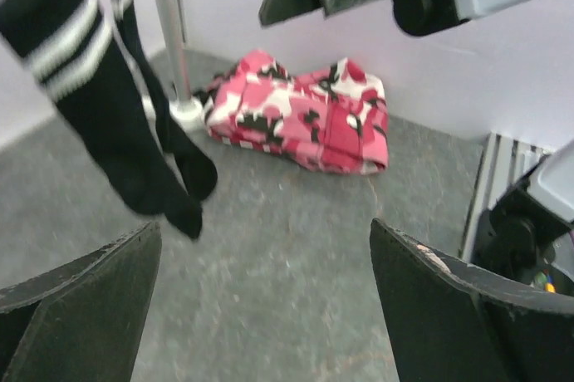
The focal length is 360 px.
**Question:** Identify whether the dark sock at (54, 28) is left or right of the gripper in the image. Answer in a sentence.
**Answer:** Compared with the jaws, the dark sock at (54, 28) is off to the left.

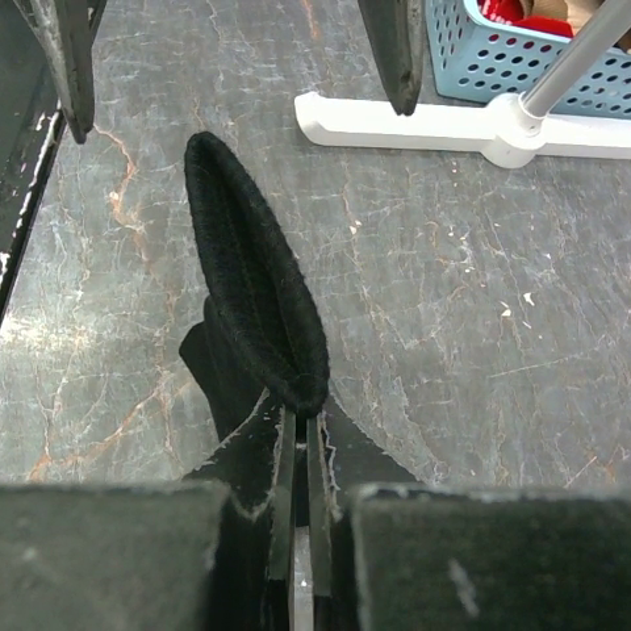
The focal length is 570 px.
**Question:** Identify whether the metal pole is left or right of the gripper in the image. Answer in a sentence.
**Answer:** Compared with the jaws, the metal pole is off to the right.

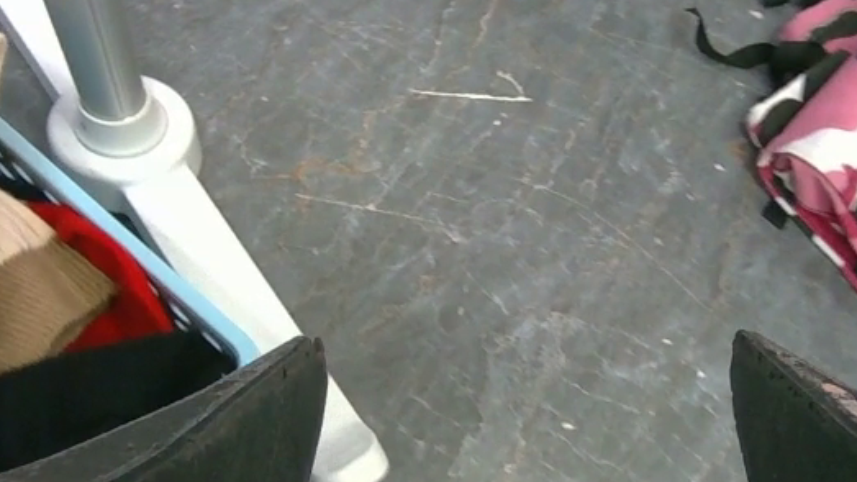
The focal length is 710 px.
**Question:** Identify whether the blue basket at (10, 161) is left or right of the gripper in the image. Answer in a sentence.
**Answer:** Compared with the jaws, the blue basket is off to the left.

